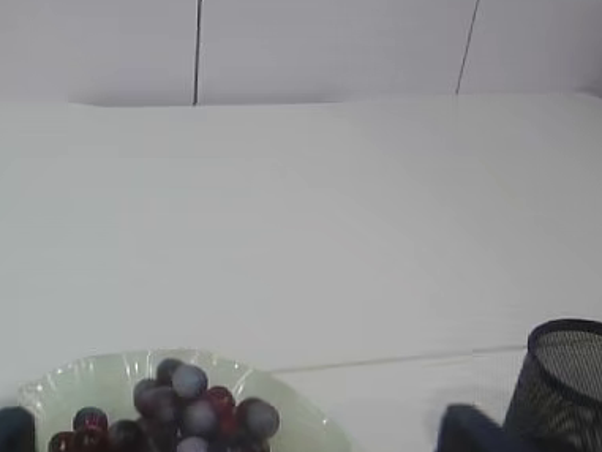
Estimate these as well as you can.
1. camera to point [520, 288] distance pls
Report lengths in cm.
roughly 71.7cm
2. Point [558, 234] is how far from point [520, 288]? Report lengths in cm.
roughly 12.7cm
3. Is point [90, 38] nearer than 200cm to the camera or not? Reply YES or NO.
YES
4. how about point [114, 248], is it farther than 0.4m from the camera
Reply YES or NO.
YES
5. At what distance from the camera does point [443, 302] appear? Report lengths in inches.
roughly 26.9in
